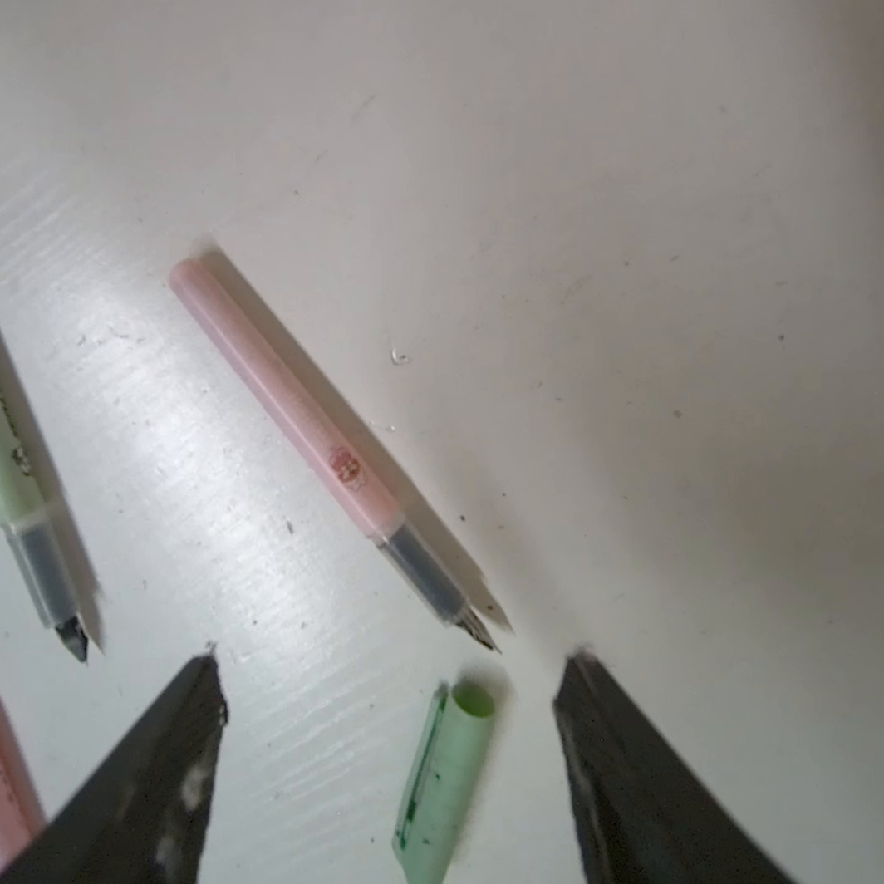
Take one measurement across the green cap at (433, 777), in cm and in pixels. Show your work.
True size ≈ 1.8 cm
Edges: (410, 771), (475, 790)
Size in pixels = √((475 - 410)² + (790 - 771)²) = 68 px
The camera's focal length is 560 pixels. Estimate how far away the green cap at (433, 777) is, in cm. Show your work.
Depth = focal length × true size / size in pixels = 560 × 1.8 / 68 = 14.8 cm
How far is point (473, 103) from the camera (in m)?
0.133
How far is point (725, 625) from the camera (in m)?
0.146
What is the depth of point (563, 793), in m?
0.158
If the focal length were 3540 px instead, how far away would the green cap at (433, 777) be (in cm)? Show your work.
Depth = focal length × true size / size in pixels = 3540 × 1.8 / 68 = 93.7 cm
